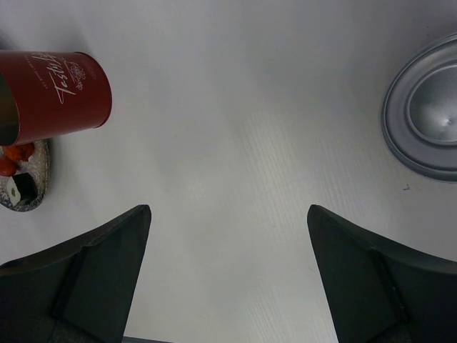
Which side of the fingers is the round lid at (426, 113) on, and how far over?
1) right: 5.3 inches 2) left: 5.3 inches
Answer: 1
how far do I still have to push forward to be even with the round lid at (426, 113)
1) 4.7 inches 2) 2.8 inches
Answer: 2
